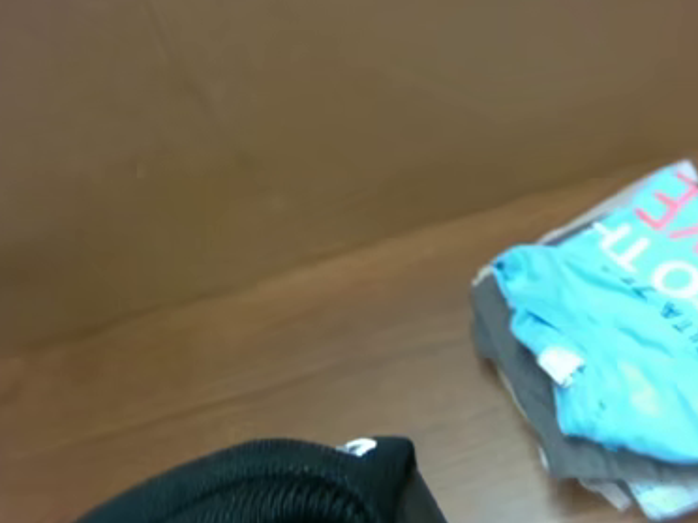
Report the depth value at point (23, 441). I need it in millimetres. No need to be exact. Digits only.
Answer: 774
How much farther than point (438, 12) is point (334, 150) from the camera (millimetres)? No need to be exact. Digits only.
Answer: 112
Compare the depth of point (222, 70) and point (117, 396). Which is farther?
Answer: point (117, 396)
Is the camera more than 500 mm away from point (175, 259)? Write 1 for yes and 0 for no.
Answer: 1
